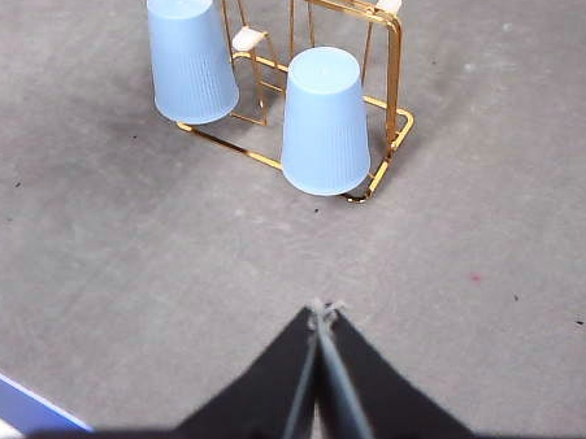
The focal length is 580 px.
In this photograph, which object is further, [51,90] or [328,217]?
[51,90]

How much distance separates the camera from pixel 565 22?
667mm

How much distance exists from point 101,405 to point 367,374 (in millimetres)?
423

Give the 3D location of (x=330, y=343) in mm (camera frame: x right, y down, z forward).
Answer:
(7, 23, 109)

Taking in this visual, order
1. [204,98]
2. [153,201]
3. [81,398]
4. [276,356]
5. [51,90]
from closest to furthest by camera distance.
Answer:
[276,356] < [81,398] < [204,98] < [153,201] < [51,90]

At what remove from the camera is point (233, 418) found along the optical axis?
0.08m

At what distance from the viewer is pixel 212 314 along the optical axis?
505 mm

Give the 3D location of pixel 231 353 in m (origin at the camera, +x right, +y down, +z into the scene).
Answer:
(-0.050, 0.110, 0.485)

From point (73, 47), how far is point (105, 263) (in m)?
0.30

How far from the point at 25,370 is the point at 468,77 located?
0.51 metres

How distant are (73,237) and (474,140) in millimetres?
400

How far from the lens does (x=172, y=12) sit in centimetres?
48.7

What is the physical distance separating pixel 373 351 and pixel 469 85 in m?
0.58

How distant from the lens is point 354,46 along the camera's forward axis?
2.201ft

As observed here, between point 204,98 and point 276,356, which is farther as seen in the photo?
point 204,98

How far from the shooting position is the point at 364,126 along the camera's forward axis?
49.0 centimetres

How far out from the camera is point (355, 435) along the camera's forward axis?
0.09 metres

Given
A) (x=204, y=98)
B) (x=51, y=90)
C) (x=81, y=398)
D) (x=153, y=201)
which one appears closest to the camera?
(x=81, y=398)

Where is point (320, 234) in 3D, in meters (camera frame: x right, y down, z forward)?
(0.025, 0.014, 0.539)

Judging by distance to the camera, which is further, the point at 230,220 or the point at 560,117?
the point at 560,117

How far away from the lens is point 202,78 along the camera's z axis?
519 millimetres

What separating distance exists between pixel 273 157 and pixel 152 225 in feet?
0.44

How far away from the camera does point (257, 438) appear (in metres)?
0.06
